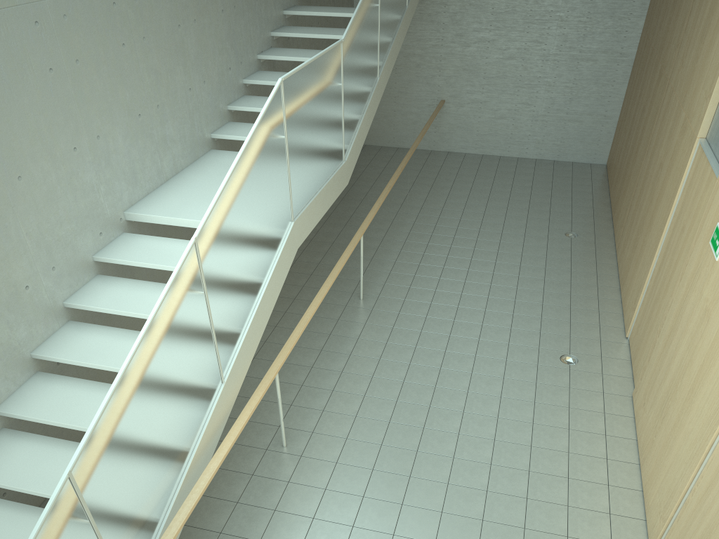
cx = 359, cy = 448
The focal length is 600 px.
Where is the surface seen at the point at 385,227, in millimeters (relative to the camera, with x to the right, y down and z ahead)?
(375, -3227, 8736)

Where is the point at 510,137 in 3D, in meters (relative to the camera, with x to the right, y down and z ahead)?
(2.74, -5.64, 10.85)

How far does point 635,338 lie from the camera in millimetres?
6268

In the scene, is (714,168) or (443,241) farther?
(443,241)

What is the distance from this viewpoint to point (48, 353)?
4.41m

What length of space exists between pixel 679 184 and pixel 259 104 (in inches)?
174

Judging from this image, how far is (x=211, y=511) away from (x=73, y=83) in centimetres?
332

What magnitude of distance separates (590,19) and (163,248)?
8615 millimetres

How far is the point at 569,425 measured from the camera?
18.1ft

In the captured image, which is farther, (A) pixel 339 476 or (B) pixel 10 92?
(A) pixel 339 476

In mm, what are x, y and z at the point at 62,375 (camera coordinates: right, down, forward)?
(-2383, -585, 4791)

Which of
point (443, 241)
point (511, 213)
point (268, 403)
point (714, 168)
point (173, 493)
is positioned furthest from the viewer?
point (511, 213)

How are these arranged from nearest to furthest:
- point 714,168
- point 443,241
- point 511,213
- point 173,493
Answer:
point 173,493
point 714,168
point 443,241
point 511,213

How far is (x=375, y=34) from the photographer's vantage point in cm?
622

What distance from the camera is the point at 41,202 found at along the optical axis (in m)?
4.26

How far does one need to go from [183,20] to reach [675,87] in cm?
506

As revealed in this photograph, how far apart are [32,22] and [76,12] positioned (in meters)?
0.48

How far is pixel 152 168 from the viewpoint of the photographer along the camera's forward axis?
5465 millimetres

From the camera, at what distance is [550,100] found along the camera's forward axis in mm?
10312

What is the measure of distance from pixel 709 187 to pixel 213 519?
4.69m

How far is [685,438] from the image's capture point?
4123mm

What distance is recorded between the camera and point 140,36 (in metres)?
4.99

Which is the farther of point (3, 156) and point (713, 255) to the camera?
point (713, 255)
